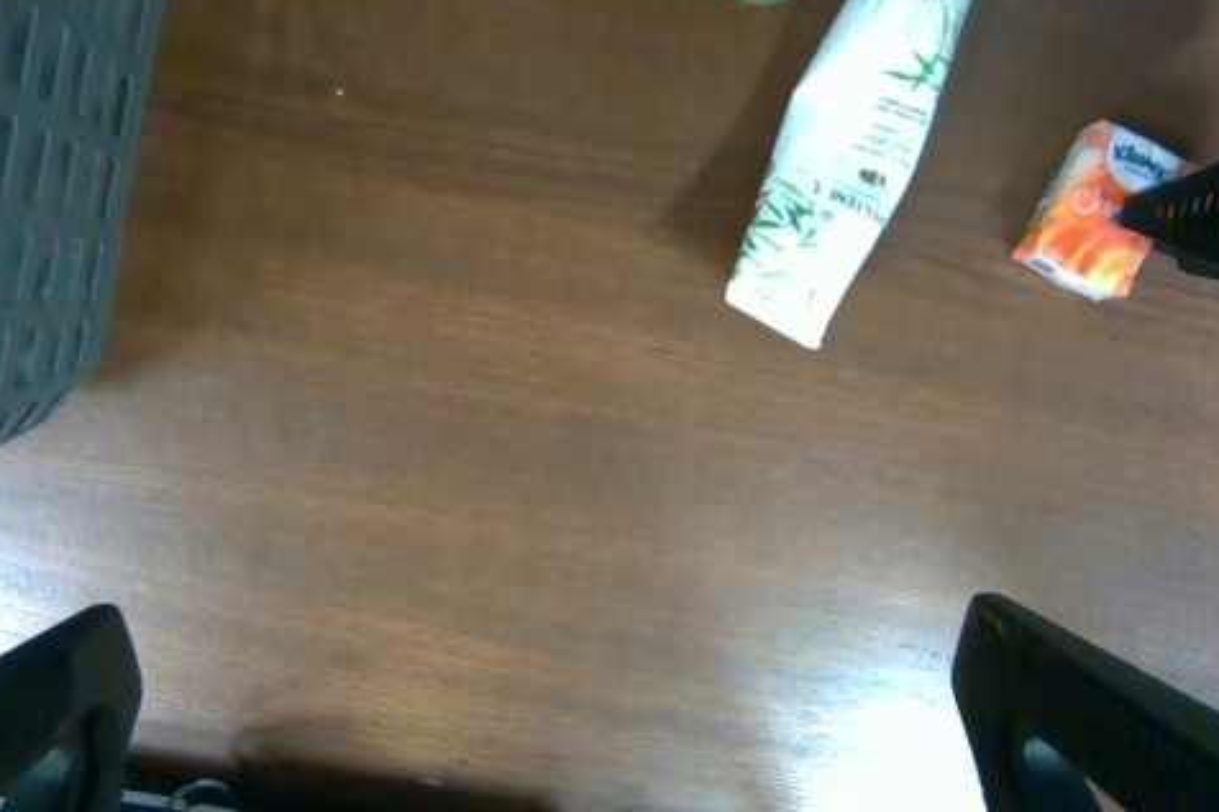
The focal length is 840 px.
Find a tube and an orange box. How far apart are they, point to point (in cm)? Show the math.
Tube: pixel (861, 116), depth ≈ 38.8 cm
Orange box: pixel (1081, 249), depth ≈ 40.1 cm
Gap in the image plane ≈ 12.8 cm
Depth gap = 40.1 - 38.8 = 1.3 cm
Total distance = √(gap in the image plane² + depth gap²) = √(12.8² + 1.3²) = 12.9 cm
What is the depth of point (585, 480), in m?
0.424
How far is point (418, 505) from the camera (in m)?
0.421
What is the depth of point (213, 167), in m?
0.409
